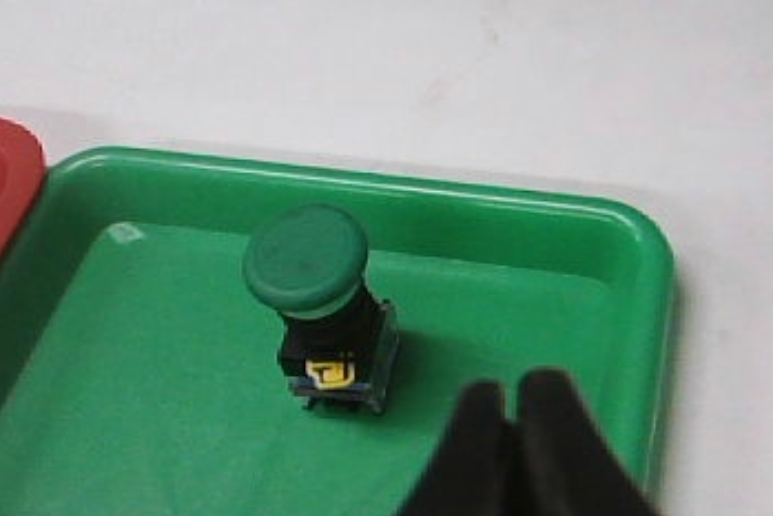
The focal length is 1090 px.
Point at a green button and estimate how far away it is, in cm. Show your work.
Pixel: (306, 260)
Opposite edges: (244, 260), (366, 260)
Size in pixels = 366 - 244 = 122 px
Physical size ≈ 3.7 cm
Depth = focal length * physical size / size in pixels = 1090 * 3.7 / 122 = 33.1 cm
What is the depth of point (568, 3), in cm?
50.5
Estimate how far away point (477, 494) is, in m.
0.087
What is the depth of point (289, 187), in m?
0.418
